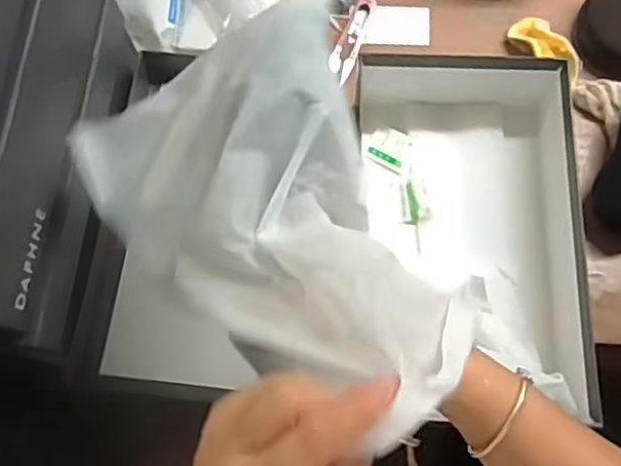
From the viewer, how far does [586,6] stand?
622 millimetres

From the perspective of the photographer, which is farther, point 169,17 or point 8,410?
point 8,410

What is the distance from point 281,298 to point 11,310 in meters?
0.21

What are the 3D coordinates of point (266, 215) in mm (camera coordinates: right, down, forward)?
(-25, -10, 376)

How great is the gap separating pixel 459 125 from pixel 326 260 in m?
0.34

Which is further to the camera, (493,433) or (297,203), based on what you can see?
(297,203)

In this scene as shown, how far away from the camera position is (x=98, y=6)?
550 mm

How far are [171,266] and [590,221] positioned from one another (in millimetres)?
382

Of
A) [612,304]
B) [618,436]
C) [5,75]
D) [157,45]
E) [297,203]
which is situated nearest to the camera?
[297,203]

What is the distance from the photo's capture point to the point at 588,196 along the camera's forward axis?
583 millimetres

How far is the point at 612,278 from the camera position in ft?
1.90

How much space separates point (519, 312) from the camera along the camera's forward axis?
55.4cm

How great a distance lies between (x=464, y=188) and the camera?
599mm

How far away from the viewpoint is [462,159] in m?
0.60

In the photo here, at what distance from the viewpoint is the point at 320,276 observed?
12.75 inches

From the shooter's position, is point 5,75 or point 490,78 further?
point 490,78

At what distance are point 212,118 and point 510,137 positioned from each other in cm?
31.6

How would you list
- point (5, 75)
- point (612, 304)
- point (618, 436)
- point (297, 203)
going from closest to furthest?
point (297, 203), point (5, 75), point (612, 304), point (618, 436)

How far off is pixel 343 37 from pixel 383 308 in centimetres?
40.3

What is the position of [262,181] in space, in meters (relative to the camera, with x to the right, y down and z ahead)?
(-0.027, -0.029, 0.375)

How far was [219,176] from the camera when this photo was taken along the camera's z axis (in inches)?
14.68

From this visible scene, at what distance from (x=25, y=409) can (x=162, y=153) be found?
1.07 m

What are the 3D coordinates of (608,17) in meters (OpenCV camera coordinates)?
(0.280, -0.202, 0.612)
